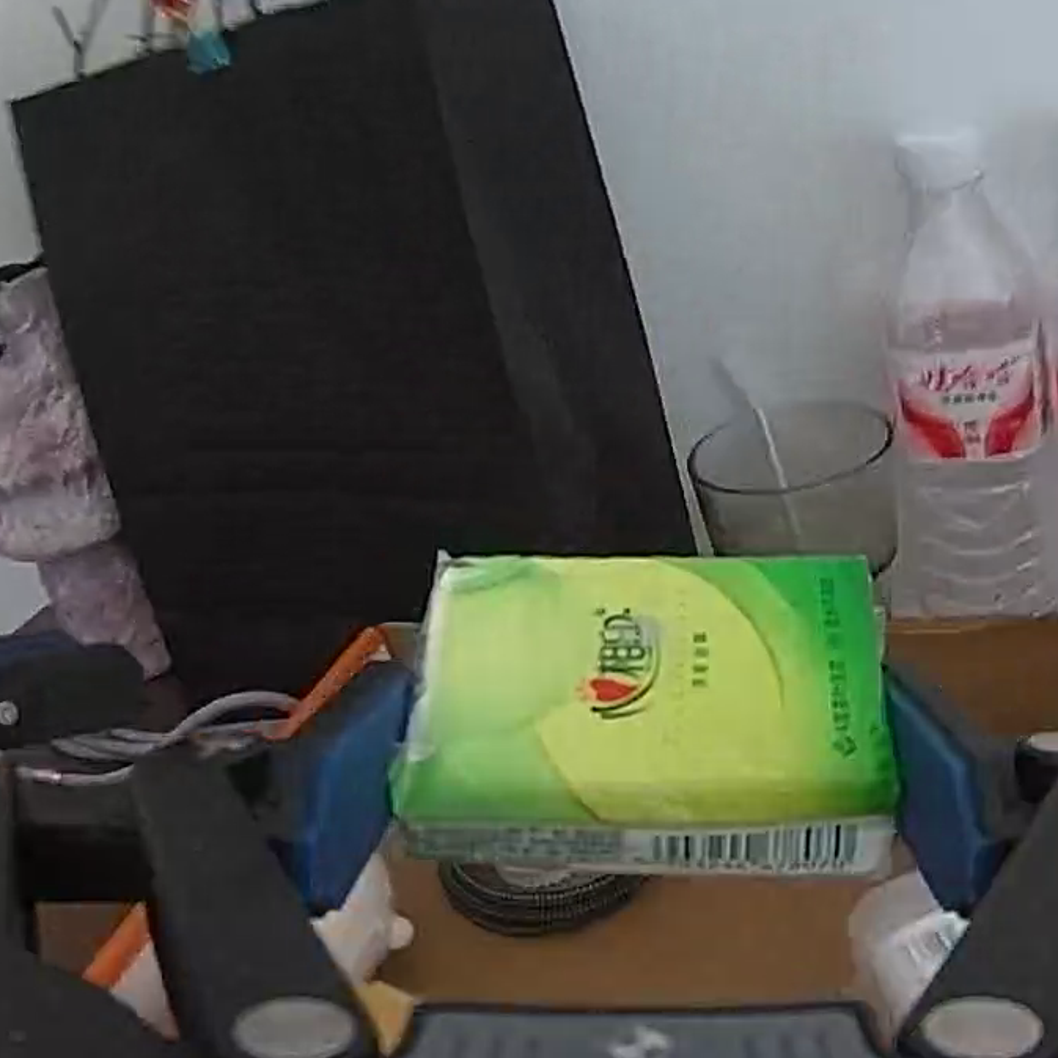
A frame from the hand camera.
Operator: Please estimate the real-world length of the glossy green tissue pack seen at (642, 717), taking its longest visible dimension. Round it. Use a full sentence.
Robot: The overall length of the glossy green tissue pack seen at (642, 717) works out to 5 cm.
